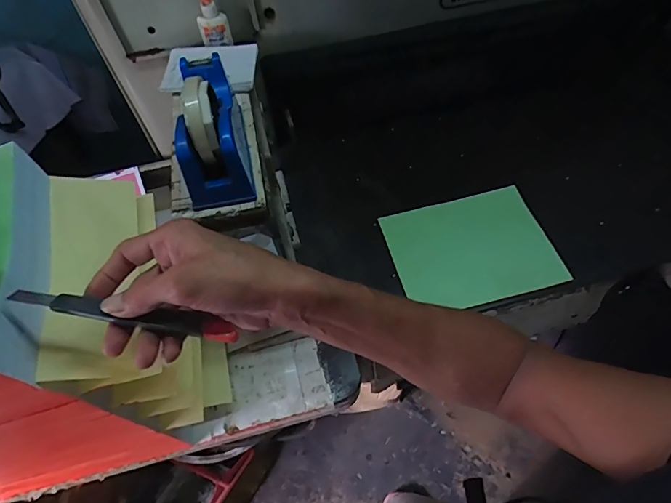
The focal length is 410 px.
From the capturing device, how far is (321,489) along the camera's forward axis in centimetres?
134.1

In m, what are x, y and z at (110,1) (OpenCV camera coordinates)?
(-0.309, -0.344, 0.566)

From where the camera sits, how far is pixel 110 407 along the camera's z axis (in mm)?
398

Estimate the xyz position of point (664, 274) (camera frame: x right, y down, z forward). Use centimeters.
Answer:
(63.7, 4.4, 79.5)

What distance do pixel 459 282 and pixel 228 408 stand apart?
45.9cm

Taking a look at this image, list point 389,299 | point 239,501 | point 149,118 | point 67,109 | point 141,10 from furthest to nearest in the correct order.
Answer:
point 239,501 → point 67,109 → point 149,118 → point 141,10 → point 389,299

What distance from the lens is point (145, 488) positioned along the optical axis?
49.89 inches

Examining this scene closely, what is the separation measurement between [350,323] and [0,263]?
0.270m

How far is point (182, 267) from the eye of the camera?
258 millimetres

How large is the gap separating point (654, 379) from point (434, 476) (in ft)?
4.119

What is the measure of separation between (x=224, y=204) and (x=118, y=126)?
936 millimetres

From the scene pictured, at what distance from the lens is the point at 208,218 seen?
45.0cm

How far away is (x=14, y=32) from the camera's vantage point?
3.442ft

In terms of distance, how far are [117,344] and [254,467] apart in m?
1.251

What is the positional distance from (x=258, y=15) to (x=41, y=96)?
0.599m

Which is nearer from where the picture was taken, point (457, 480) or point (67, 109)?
point (67, 109)

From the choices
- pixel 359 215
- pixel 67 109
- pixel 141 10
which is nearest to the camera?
pixel 141 10

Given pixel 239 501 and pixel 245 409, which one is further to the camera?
pixel 239 501

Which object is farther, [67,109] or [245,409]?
[67,109]

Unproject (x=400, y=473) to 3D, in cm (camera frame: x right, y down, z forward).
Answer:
(21.8, 74.0, 136.9)

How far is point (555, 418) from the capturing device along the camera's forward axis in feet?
1.055

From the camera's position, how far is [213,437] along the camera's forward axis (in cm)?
60.1

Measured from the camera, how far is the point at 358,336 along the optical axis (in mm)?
324
